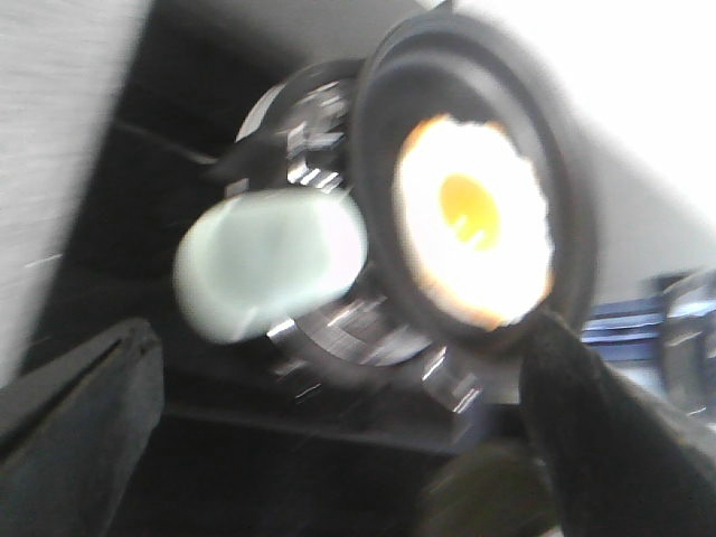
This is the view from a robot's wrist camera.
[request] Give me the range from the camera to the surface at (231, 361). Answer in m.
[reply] 0.249m
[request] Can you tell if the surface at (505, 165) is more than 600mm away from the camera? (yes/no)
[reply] no
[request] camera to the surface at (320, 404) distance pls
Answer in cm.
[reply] 27.5cm
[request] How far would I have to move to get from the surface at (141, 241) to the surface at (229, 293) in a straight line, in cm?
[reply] 12.2cm
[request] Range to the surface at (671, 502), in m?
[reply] 0.067m
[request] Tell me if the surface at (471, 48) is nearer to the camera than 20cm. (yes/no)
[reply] no
